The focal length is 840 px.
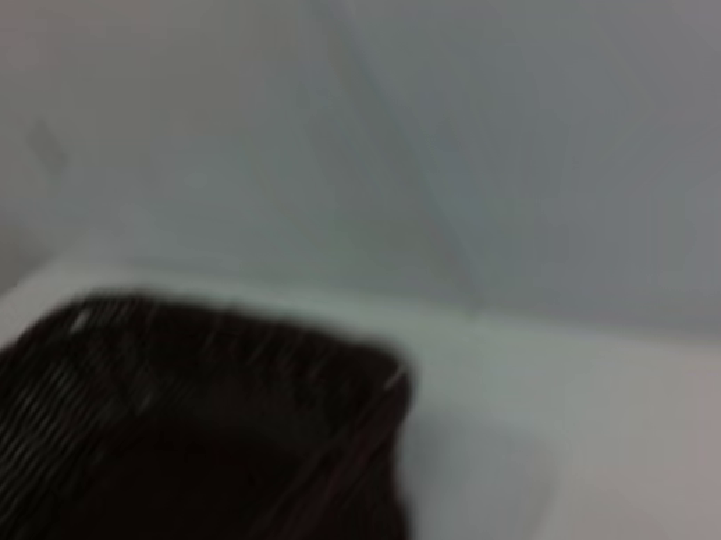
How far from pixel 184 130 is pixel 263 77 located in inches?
4.86

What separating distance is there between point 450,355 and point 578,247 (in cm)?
14.0

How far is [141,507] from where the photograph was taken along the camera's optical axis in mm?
547

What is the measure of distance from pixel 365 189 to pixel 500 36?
0.167 m

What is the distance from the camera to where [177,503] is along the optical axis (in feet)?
1.762

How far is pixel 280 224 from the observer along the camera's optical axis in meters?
0.659

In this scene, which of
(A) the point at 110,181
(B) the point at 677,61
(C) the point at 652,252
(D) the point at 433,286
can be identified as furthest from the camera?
(A) the point at 110,181

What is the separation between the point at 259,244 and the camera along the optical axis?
0.702m

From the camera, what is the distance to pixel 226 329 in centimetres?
51.2

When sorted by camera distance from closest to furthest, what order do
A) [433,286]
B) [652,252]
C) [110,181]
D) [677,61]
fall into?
[677,61]
[652,252]
[433,286]
[110,181]

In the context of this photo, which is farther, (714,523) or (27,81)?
(27,81)

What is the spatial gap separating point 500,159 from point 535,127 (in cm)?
3.5

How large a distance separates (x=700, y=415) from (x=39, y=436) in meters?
0.417

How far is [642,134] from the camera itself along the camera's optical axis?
1.377 feet

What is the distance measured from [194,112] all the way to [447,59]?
0.759 ft

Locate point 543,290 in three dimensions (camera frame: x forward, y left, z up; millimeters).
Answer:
(560, -121, -13)

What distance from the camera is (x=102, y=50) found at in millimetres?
627

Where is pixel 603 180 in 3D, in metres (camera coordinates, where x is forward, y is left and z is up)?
(0.454, -0.129, 0.048)

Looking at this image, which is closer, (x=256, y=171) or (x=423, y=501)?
(x=423, y=501)

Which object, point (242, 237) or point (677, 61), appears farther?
point (242, 237)

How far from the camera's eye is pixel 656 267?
19.22 inches

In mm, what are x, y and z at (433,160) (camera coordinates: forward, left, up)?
(514, -45, 67)

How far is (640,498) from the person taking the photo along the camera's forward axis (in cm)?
45.1
